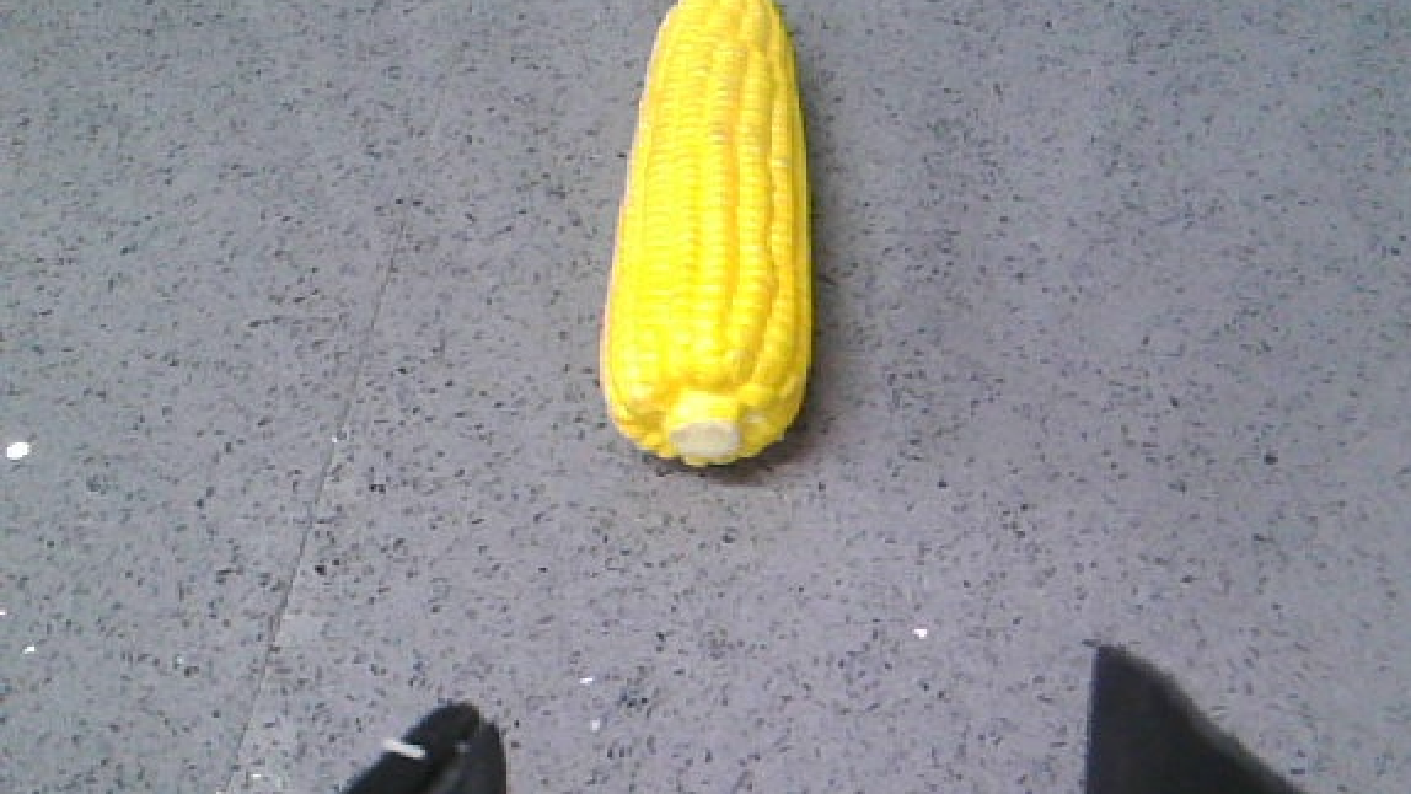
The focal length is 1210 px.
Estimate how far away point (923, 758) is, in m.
0.262
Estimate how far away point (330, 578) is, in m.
0.288
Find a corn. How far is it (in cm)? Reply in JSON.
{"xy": [706, 323], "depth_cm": 27.5}
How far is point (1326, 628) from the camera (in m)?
0.280
